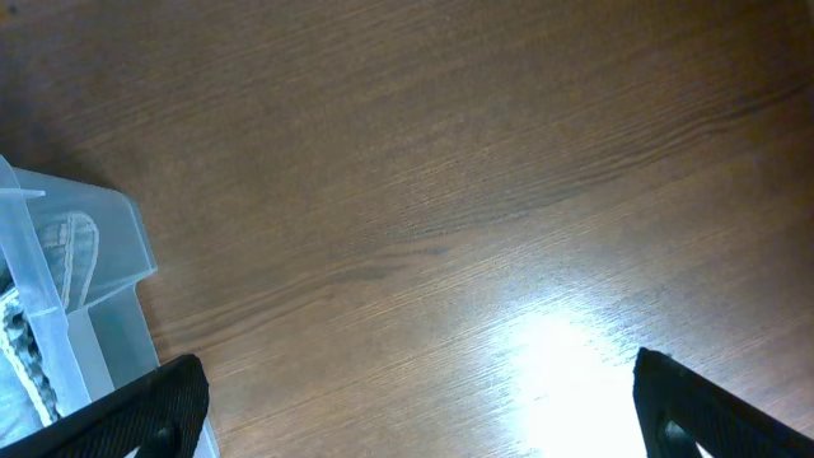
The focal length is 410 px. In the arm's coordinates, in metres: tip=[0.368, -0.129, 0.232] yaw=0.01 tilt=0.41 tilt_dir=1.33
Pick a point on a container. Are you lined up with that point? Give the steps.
Container: pixel (94, 342)
Going straight down, the gripper lands at: (373, 260)
Gap right in the image: about -0.145 m
Gap up in the image: about -0.028 m
Image right, in the arm's axes = (cos(yaw), sin(yaw)) = (cos(0.01), sin(0.01)) = (1.000, 0.010)
Image up, in the arm's axes = (-sin(yaw), cos(yaw)) = (-0.010, 1.000)
Move = gap right * image right + gap up * image up = -0.145 * (1.000, 0.010) + (-0.028) * (-0.010, 1.000) = (-0.145, -0.029) m
Goal = tip + move = (0.368, -0.129) + (-0.145, -0.029) = (0.223, -0.158) m
Length of the move = sqrt((-0.145)^2 + (-0.029)^2) = 0.148 m
Lined up (within 0.02 m)? 0.148 >= 0.02, so no
